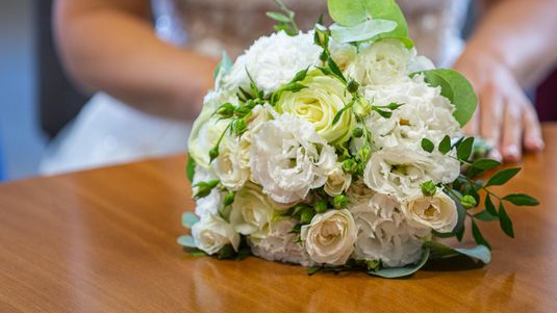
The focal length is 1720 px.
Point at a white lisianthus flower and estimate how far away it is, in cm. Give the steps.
Pixel: (272, 61)
Endpoints: (222, 83), (315, 45)
Apparent size = sqrt((315 - 222)^2 + (83 - 45)^2) = 100 px
Real size: about 7.8 cm
Distance from the camera = focal length * real size / apparent size = 1720 * 7.8 / 100 = 134.2 cm
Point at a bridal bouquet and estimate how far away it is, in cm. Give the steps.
Pixel: (342, 149)
Endpoints: (192, 130), (516, 171)
Apparent size = sqrt((516 - 192)^2 + (171 - 130)^2) = 327 px
Real size: about 24.9 cm
Distance from the camera = focal length * real size / apparent size = 1720 * 24.9 / 327 = 131.0 cm
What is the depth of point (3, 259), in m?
1.38
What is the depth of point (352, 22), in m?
1.32
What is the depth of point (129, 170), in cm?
163.2
